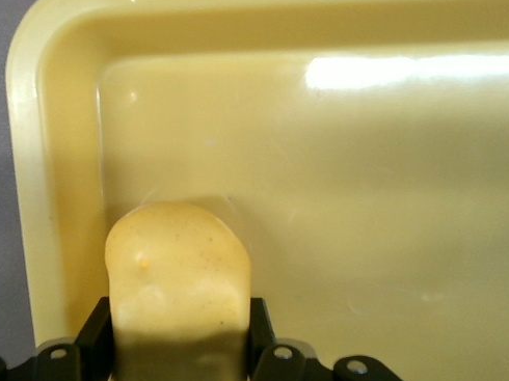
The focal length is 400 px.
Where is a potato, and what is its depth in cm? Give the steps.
Position in the image: (177, 294)
Edge pixels: (111, 314), (249, 314)
Apparent size = 249 - 111 = 138 px
Physical size: about 4.6 cm
Depth = focal length * physical size / apparent size = 400 * 4.6 / 138 = 13.3 cm
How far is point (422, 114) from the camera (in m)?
0.179
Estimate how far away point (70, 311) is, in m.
0.167
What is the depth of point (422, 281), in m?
0.187
